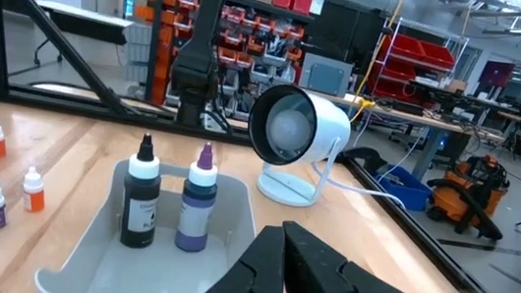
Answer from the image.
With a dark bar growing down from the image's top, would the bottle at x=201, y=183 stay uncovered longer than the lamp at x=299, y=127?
yes

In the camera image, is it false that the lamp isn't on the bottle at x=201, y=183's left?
no

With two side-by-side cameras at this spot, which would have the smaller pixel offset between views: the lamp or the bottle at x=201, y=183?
the lamp

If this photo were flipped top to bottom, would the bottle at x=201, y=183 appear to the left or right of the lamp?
left

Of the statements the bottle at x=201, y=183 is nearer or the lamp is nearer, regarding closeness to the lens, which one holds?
the bottle is nearer

